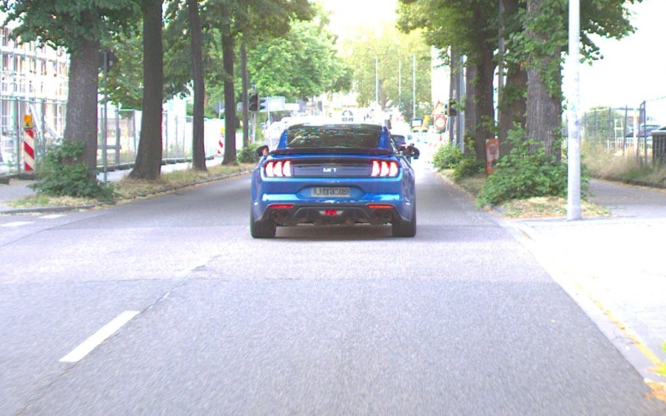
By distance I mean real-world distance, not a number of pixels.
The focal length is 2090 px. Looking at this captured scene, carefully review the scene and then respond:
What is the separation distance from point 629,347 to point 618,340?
17.6 inches

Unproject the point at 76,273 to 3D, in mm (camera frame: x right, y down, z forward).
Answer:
(-2305, 586, 18954)

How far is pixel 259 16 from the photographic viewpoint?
74598 mm

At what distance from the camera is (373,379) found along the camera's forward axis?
11.5m

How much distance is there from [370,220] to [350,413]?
13794 mm

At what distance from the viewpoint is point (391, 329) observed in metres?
14.1

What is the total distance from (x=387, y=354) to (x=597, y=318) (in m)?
2.71

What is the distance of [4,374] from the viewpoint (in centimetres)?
1169

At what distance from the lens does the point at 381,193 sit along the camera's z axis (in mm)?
23021

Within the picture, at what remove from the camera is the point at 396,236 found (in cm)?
2315

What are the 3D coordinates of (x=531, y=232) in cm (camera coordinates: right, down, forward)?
(244, 30, 2562)

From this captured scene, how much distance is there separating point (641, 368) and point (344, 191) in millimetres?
11145

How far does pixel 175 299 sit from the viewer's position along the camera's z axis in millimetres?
16039

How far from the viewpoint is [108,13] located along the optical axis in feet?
129

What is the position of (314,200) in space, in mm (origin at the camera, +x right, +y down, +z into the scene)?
(-209, -87, 23024)

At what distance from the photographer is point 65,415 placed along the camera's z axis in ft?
33.7

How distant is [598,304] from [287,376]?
4987 mm
